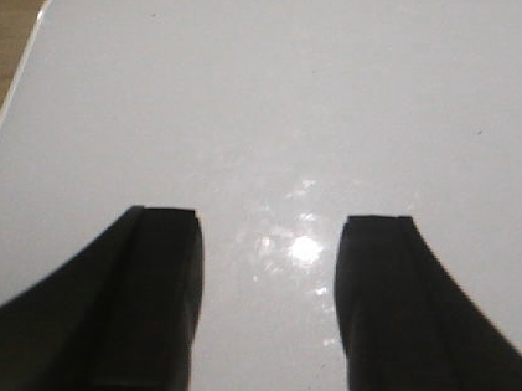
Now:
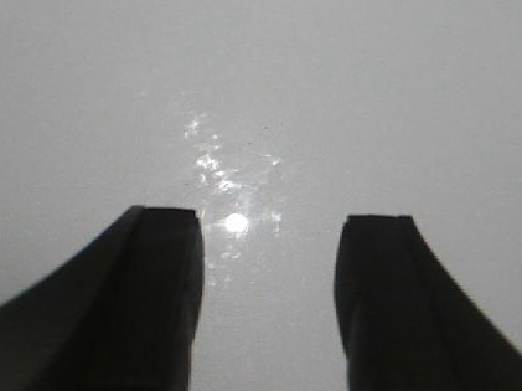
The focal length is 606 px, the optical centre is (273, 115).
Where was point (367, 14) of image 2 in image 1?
[410, 205]
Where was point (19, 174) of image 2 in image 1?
out of view
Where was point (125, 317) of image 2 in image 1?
on the gripper
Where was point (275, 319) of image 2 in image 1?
out of view
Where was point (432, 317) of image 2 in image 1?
on the gripper
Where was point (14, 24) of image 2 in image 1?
hidden
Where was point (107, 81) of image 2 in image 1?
hidden
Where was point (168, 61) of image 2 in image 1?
[220, 290]
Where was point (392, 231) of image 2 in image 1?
on the gripper
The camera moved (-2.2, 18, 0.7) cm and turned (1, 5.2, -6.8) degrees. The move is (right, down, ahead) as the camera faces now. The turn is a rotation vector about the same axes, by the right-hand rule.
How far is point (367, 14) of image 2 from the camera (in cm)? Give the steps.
In image 1: (410, 205)
Lens distortion: small
With the camera's turn undone = (410, 205) rotated by (-1, -5.2, 6.8) degrees = (342, 227)
Disparity in y = 227 − 14 = 213 px
Pixels from centre = 227 − 115 = 112 px
Depth = (focal length × move down − pixels from centre × move ahead) ÷ disparity = (606 × 18 − 112 × 0.7) ÷ 213 = (10908 − 78.4) ÷ 213 = 10829.6 ÷ 213 = 50.8 cm
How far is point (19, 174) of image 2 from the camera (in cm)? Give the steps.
In image 1: out of view, so can't triangulate
Depth by eye ≈ 39.5 cm
